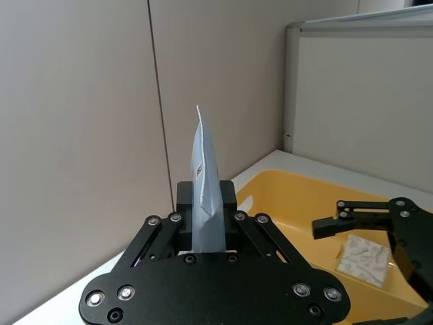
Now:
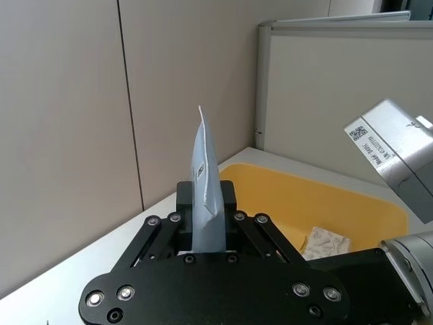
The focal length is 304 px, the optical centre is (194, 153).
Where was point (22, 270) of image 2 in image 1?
[59, 274]
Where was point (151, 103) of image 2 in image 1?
[180, 109]
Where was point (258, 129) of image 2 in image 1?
[287, 132]
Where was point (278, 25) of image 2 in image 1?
[306, 26]
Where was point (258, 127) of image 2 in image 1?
[286, 130]
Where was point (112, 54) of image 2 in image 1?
[144, 62]
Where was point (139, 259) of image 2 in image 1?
on the gripper
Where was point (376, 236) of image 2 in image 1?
hidden
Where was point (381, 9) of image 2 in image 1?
[414, 4]
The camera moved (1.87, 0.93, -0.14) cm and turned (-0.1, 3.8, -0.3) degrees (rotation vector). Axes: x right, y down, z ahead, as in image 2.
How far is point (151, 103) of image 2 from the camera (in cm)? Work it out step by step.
In image 1: (180, 109)
Lens distortion: small
Without the rotation = (180, 109) rotated by (0.1, -3.8, 0.3) degrees = (160, 108)
Disparity in x = 160 - 151 = 9 px, too small to triangulate
Depth ≈ 57.9 cm
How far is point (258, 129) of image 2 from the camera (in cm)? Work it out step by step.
In image 1: (287, 132)
Lens distortion: small
Without the rotation = (287, 132) rotated by (0.1, -3.8, 0.3) degrees = (265, 132)
Disparity in x = 265 - 258 = 7 px, too small to triangulate
Depth ≈ 91.7 cm
